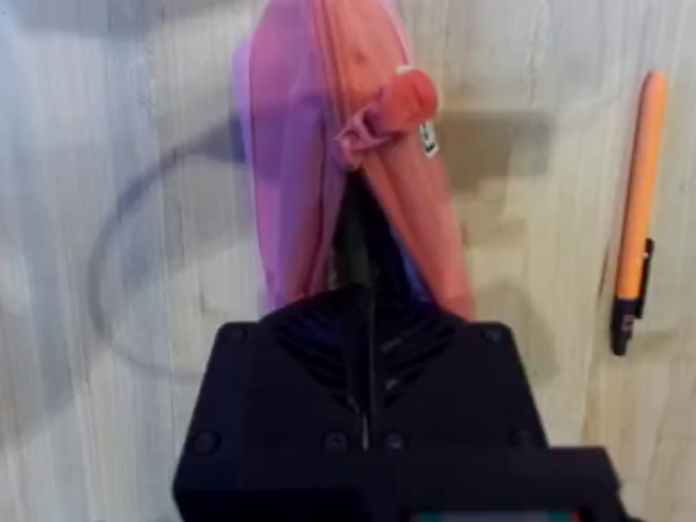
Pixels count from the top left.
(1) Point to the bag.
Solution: [324, 160]
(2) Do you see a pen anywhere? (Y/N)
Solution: Y.
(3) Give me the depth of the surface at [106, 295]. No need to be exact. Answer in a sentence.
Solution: The surface at [106, 295] appears at a camera distance of 0.28 metres.
